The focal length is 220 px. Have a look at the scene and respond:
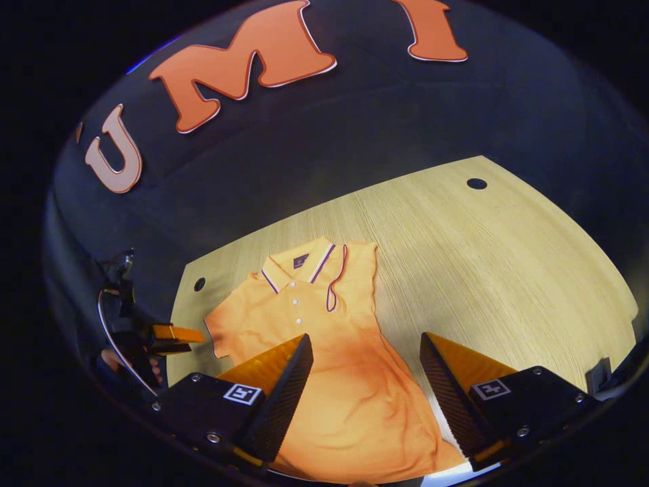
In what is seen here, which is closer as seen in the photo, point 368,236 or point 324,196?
point 368,236

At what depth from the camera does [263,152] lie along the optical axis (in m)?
0.439

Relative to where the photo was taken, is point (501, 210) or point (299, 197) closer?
point (501, 210)

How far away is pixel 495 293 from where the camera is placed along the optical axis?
0.818 ft

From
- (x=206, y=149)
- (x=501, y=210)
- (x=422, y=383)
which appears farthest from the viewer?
(x=206, y=149)

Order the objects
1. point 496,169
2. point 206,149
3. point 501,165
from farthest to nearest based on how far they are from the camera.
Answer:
point 501,165
point 496,169
point 206,149

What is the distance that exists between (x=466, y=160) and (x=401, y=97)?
0.316 m

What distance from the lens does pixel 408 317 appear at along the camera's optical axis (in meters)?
0.292

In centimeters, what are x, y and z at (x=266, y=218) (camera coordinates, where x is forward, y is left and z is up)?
(61.3, 17.0, 8.1)

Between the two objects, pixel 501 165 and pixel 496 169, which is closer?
pixel 496 169

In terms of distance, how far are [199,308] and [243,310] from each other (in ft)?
0.626

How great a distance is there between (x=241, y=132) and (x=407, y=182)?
0.442m

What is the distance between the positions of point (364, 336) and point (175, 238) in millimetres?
663

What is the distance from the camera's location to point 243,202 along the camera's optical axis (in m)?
0.550

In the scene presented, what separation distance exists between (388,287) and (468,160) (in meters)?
0.518

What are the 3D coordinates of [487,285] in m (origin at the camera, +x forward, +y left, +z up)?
(0.266, -0.254, -0.075)

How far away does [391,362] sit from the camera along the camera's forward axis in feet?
0.820

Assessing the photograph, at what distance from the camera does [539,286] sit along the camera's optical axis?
0.210 meters

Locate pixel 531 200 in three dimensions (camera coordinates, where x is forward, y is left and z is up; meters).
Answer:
(0.318, -0.469, 0.122)

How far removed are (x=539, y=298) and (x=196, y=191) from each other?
0.773 meters

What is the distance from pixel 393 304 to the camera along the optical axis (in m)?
0.318

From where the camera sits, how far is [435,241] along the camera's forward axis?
36.9 cm

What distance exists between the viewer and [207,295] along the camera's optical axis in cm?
52.5
